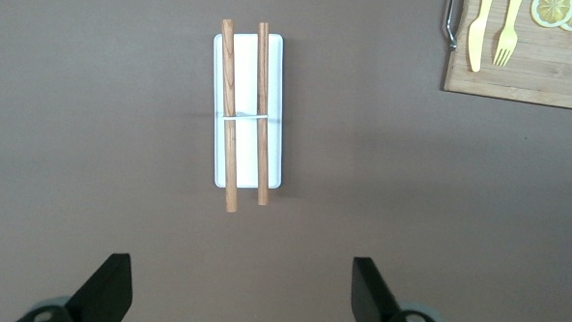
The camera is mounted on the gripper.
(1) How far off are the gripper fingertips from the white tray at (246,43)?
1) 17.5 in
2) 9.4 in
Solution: 1
